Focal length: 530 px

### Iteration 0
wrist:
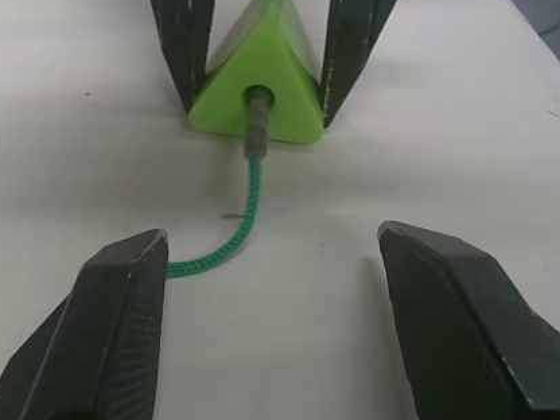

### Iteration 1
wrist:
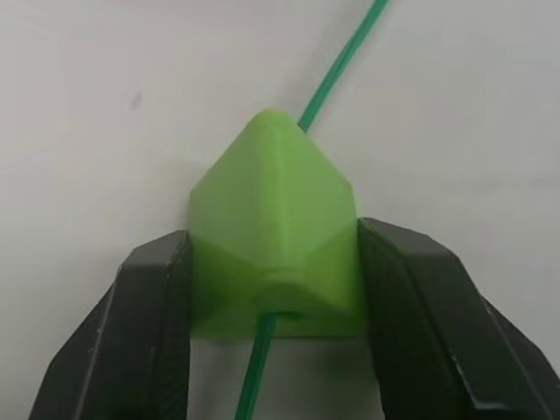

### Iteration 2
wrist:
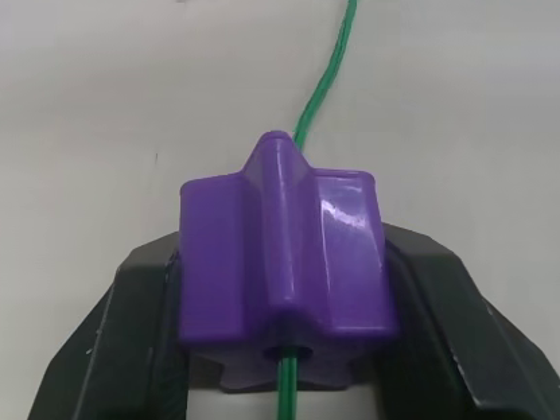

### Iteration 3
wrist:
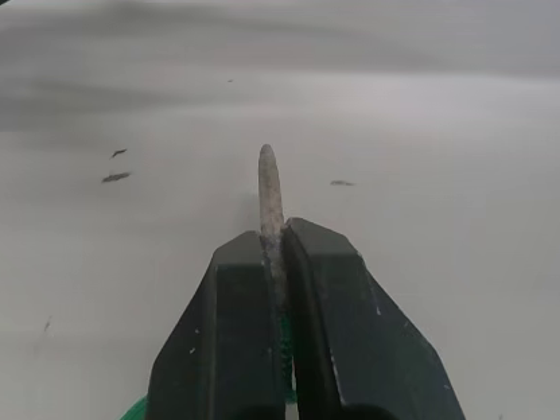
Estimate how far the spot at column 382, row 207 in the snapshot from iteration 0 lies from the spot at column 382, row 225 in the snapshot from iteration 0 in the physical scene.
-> 1.2 centimetres
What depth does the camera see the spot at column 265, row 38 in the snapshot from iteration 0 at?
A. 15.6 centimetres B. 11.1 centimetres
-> B
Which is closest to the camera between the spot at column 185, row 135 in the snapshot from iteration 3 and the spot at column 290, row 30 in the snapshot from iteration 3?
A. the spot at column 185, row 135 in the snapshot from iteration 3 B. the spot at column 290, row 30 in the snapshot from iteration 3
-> A
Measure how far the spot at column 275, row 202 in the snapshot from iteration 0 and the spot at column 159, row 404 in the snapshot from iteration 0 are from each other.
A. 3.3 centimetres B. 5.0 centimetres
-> B
